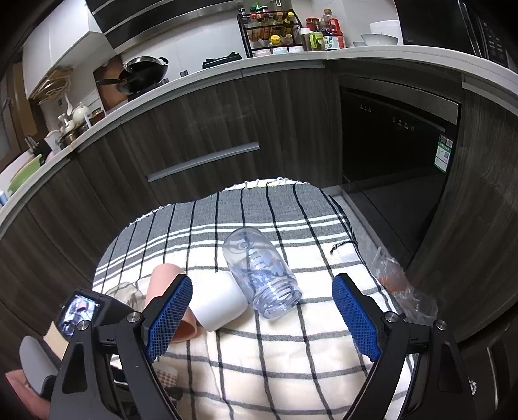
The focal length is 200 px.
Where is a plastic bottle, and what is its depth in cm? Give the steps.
Position in the image: (263, 276)
Opposite edges: (238, 284), (282, 258)
Size in pixels = sqrt((282 - 238)^2 + (284 - 258)^2) = 51 px
Real size ≈ 6.3 cm
Depth = focal length * real size / size in pixels = 200 * 6.3 / 51 = 24.7 cm
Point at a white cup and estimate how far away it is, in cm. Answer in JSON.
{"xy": [218, 301], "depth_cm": 21.7}
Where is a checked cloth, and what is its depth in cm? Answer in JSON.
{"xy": [297, 365], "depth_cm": 18.7}
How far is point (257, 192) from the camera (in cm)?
46.0
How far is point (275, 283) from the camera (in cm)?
21.9
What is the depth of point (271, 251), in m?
0.25
